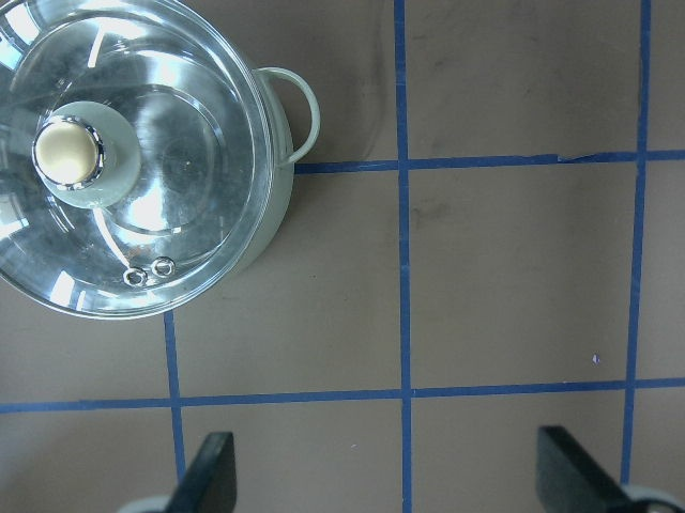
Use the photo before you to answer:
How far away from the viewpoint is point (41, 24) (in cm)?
35.0

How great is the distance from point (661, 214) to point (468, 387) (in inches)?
10.34

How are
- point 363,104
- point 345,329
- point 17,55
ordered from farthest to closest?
1. point 345,329
2. point 363,104
3. point 17,55

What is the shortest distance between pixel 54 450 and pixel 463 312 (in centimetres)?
46.1

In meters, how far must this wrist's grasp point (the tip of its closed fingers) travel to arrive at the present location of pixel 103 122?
0.264

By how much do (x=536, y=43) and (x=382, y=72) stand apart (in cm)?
15.0

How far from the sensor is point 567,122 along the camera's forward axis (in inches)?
18.99

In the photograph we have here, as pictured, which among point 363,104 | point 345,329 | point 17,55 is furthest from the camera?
point 345,329

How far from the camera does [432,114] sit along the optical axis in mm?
481

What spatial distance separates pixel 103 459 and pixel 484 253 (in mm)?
459

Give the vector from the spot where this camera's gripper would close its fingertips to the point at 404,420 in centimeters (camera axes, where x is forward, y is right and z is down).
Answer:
(36.5, 4.8, 11.8)

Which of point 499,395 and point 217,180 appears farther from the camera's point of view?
point 499,395

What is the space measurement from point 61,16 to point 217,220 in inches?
7.09

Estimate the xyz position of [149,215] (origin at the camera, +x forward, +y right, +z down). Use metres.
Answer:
(0.373, -0.151, -0.029)

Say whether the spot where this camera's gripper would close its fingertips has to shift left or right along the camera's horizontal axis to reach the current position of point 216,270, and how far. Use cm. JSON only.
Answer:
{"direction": "left", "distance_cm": 10.8}

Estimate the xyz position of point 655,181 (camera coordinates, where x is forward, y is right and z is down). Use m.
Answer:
(0.491, 0.305, -0.072)

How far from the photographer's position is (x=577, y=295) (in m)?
0.506

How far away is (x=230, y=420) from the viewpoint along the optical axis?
0.524 meters

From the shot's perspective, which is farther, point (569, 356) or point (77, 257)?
point (569, 356)

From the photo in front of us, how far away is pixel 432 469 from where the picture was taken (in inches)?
20.98

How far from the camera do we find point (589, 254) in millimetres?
501

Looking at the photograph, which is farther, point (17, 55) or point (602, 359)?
point (602, 359)

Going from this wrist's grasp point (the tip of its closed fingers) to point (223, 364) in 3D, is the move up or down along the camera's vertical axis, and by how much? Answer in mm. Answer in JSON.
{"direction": "down", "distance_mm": 57}

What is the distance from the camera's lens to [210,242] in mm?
374

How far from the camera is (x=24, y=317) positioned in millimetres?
507

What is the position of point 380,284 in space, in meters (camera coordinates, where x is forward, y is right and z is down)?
(0.504, 0.032, 0.032)

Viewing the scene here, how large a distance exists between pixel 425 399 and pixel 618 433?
0.212 meters
